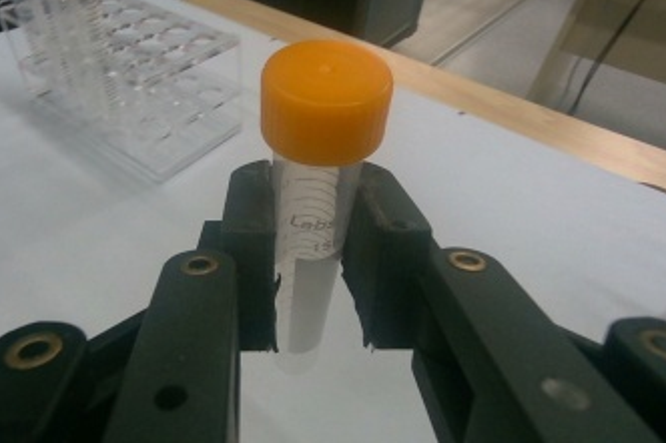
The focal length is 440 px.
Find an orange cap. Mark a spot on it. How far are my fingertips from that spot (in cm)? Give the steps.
Where the fingertips would meet: at (310, 227), depth ≈ 11.2 cm
Orange cap: at (325, 77), depth ≈ 5.8 cm
Forward = object depth - fingertip depth = 5.8 - 11.2 = -5.4 cm
Right of the fingertips ≈ -0.2 cm
Down from the fingertips ≈ -2.3 cm
Straight-line distance = sqrt(forward^2 + right^2 + down^2) = sqrt((-5.4)^2 + (-0.2)^2 + (-2.3)^2) = 5.9 cm
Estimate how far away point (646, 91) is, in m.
1.817
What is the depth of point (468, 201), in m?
0.282
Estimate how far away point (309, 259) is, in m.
0.085
